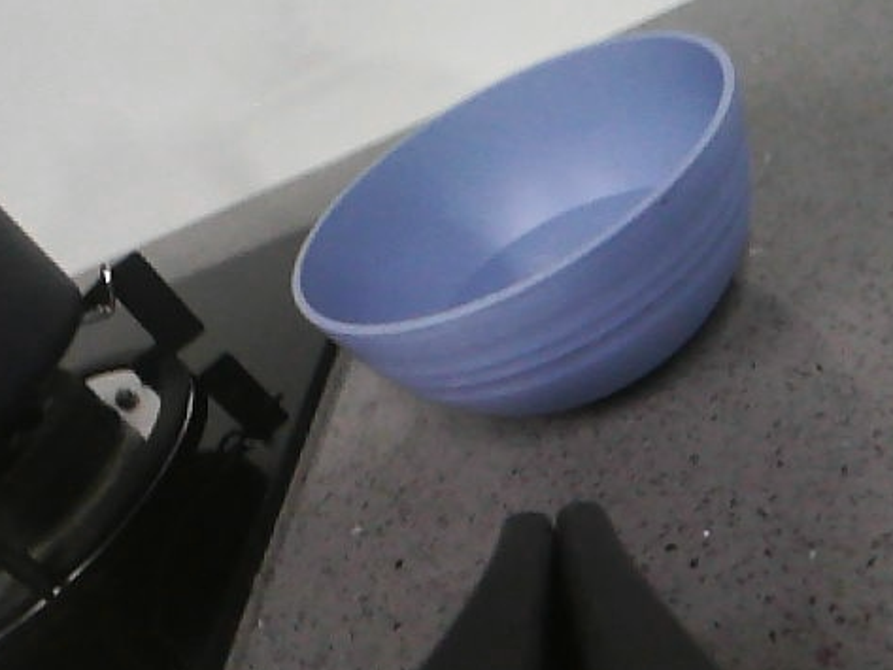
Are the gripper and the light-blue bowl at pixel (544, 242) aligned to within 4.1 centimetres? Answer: yes
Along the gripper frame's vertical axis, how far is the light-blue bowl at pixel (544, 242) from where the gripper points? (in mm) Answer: 22 millimetres down
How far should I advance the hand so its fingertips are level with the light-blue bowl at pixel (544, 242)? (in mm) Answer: 241 millimetres
